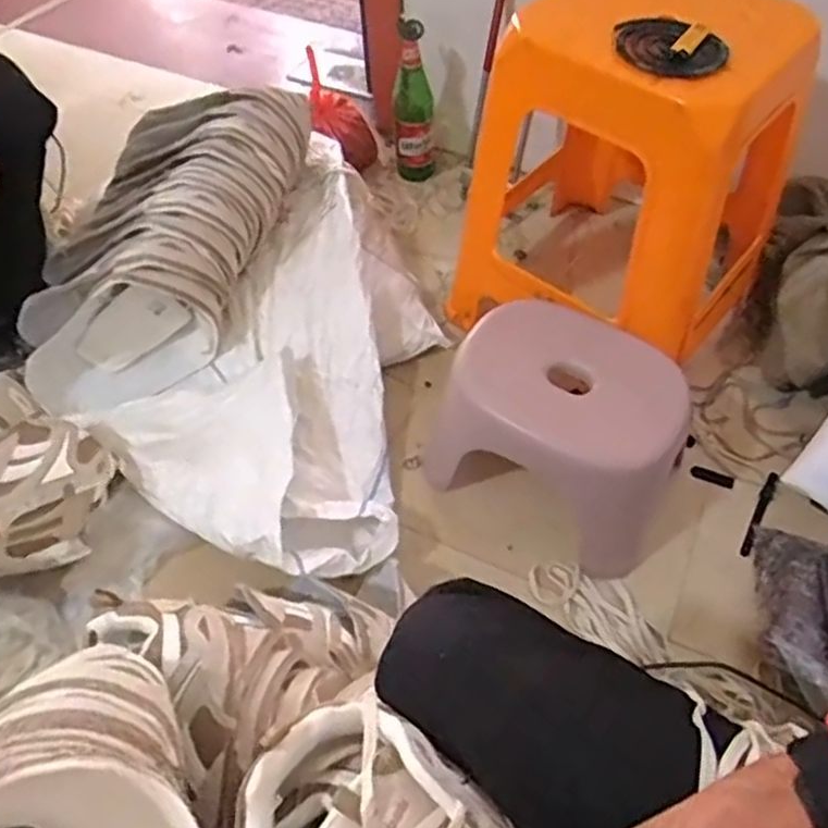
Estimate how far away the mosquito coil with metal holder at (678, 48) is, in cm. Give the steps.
Endpoints: (613, 41), (729, 56)
Physical size ≈ 12.5 cm
Size in the image = √((729 - 613)² + (56 - 41)²) = 117 px
Focal length ≈ 730 px
Depth = focal length · physical size / size in the image = 730 · 12.5 / 117 = 78.0 cm
